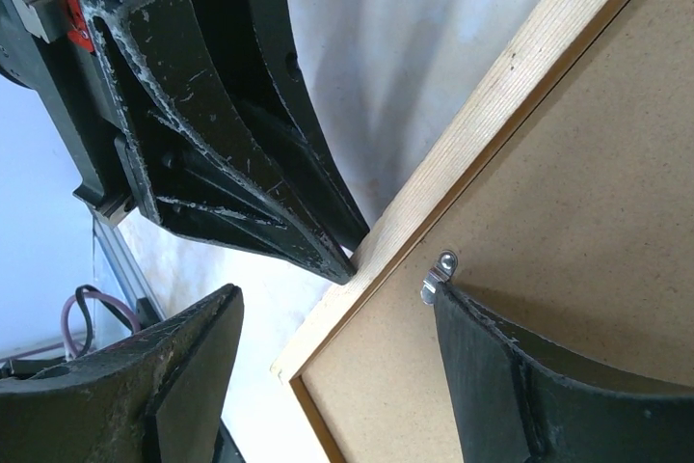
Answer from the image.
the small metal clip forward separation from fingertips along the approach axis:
0.006 metres
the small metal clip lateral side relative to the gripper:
right
